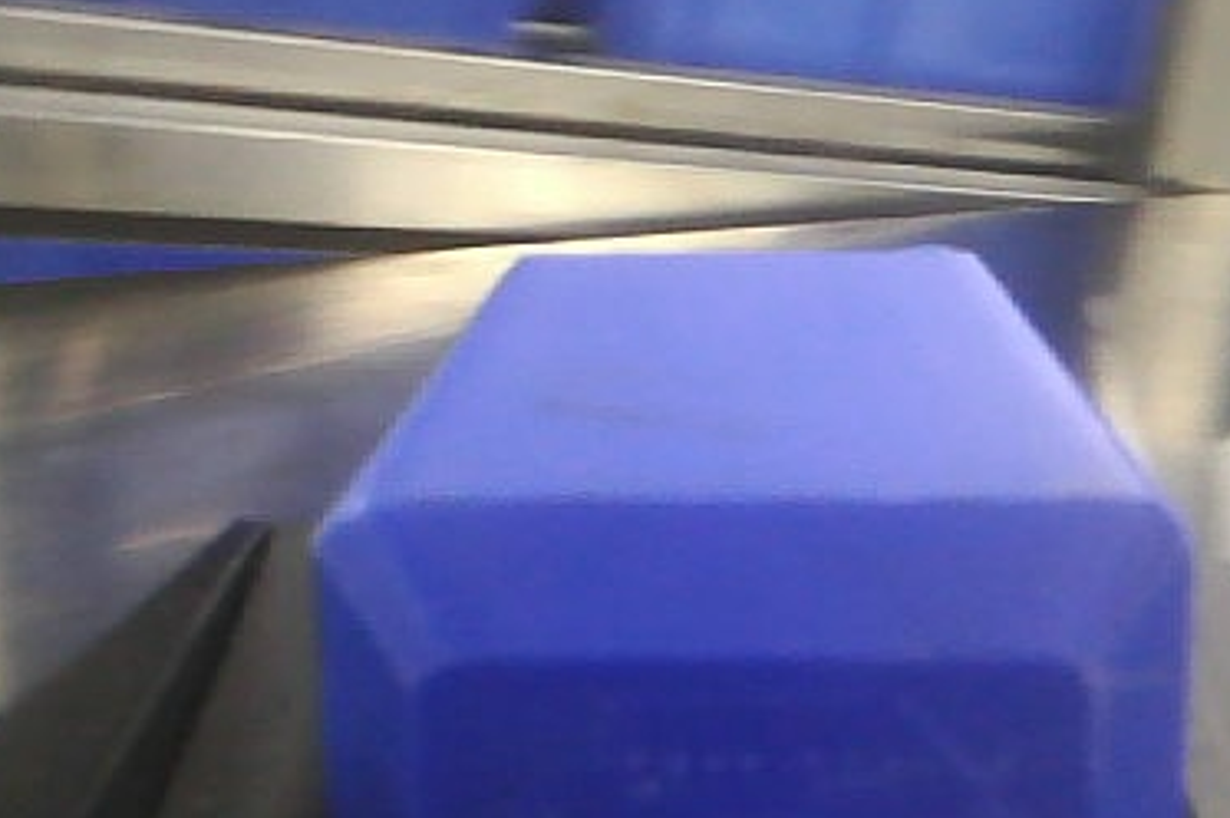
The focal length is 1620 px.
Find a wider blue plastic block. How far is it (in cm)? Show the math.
Position in the image: (756, 598)
Endpoints: (328, 709), (1182, 709)
Span in the image = 1182 - 328 = 854 px
Actual span: about 4.2 cm
Depth = focal length * actual span / span in the image = 1620 * 4.2 / 854 = 8.0 cm
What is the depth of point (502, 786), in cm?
7.6
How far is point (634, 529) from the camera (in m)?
0.080
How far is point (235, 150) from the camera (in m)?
0.658
